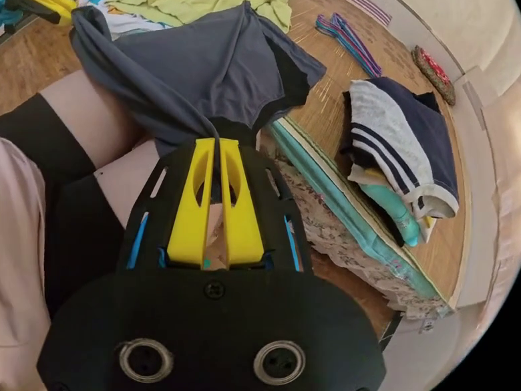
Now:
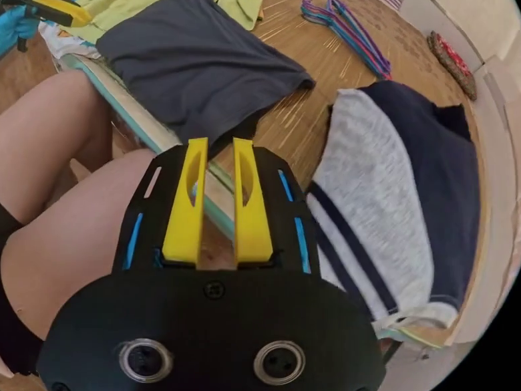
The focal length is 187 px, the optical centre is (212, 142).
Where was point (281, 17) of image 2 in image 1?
[301, 28]
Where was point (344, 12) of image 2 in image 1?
[345, 26]
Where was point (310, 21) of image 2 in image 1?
[322, 32]
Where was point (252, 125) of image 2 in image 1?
[304, 96]
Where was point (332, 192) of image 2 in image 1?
[366, 125]
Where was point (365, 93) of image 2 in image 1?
[372, 83]
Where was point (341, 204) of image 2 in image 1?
[373, 129]
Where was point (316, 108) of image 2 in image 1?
[336, 93]
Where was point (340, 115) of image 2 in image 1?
[356, 94]
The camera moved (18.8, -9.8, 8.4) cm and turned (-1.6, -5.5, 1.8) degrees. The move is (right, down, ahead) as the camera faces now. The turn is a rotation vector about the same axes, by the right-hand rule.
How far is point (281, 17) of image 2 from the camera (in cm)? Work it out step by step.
In image 1: (301, 28)
Lens distortion: too large to triangulate
Depth ≈ 48.8 cm
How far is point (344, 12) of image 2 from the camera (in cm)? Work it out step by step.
In image 1: (345, 26)
Lens distortion: too large to triangulate
Depth ≈ 52.4 cm
